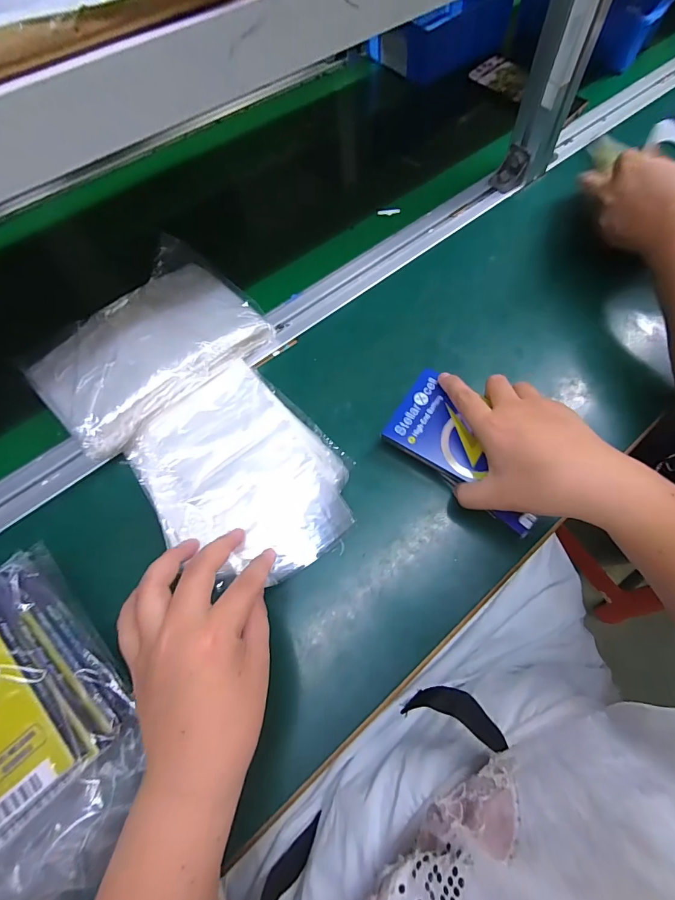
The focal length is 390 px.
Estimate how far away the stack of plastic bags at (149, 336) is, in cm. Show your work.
Edge pixels: (68, 433), (227, 283)
Real span ≈ 19.8 cm
Span in pixels = √((227 − 68)² + (433 − 283)²) = 219 px
Distance from the camera = focal length × real span ÷ span in pixels = 390 × 19.8 ÷ 219 = 35.3 cm
